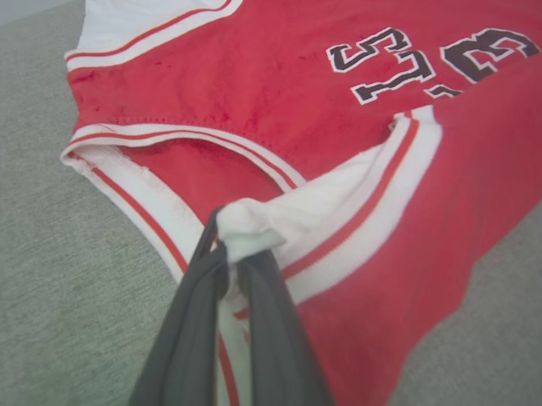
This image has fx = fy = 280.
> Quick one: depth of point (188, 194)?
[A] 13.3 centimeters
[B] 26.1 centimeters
[A] 13.3 centimeters
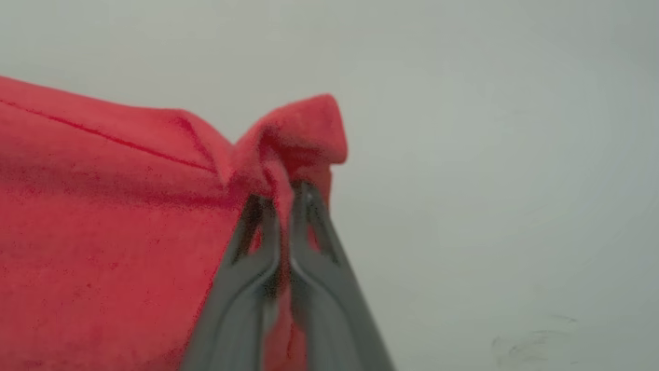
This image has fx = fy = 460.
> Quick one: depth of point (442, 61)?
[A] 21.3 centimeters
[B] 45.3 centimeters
[B] 45.3 centimeters
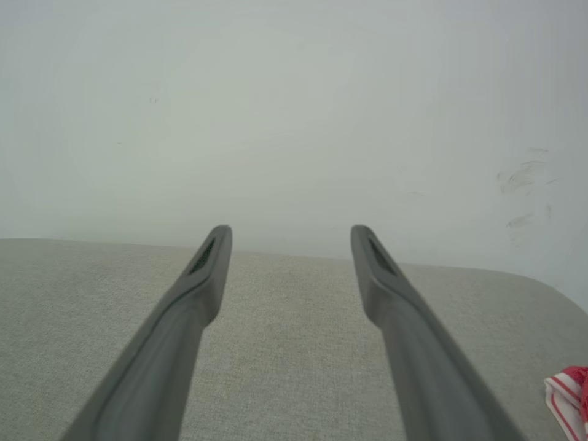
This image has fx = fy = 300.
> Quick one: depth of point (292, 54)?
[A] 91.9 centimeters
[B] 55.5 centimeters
[B] 55.5 centimeters
